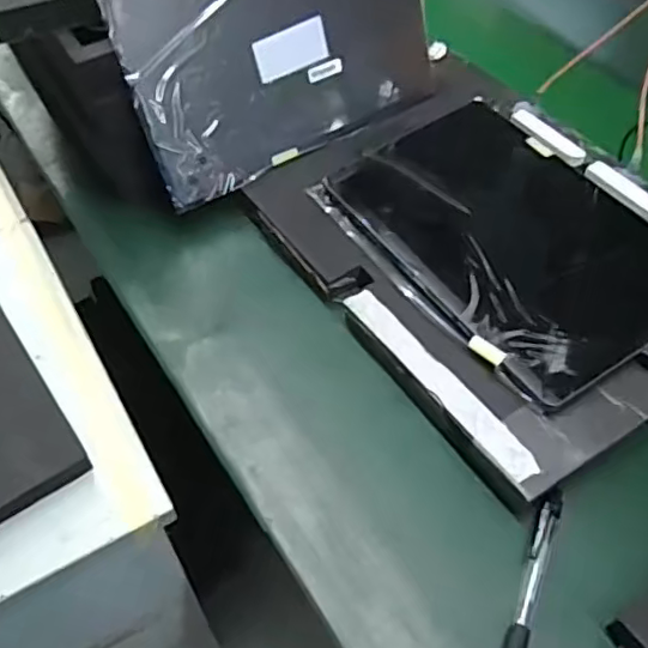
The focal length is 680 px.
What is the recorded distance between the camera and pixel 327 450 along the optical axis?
46.5 centimetres

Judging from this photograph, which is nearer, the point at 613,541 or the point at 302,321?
the point at 613,541

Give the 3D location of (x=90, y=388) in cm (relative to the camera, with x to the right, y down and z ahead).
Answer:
(-21.8, 6.0, 61.8)

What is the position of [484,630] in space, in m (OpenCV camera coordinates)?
(0.090, 0.174, 0.393)

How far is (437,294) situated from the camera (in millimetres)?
490

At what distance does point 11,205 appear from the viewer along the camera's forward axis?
0.758m

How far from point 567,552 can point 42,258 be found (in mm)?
585

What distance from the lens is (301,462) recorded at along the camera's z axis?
1.495 feet

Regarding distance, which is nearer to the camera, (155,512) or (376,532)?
(376,532)

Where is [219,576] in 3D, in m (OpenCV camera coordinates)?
(-0.159, 0.383, 1.017)

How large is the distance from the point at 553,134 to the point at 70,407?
0.478 m

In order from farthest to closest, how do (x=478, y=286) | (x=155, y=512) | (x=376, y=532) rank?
1. (x=155, y=512)
2. (x=478, y=286)
3. (x=376, y=532)

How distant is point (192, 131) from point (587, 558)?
1.343ft

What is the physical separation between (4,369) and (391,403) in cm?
36.3

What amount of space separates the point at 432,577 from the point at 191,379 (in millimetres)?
208

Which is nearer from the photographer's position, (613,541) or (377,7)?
(613,541)

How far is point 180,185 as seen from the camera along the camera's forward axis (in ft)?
1.781

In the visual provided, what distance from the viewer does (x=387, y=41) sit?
0.582 meters

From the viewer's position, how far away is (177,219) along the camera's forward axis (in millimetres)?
570

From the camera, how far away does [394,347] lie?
0.477m

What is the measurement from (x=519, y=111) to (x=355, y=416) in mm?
302

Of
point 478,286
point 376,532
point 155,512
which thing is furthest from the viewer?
point 155,512

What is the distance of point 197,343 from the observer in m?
0.510
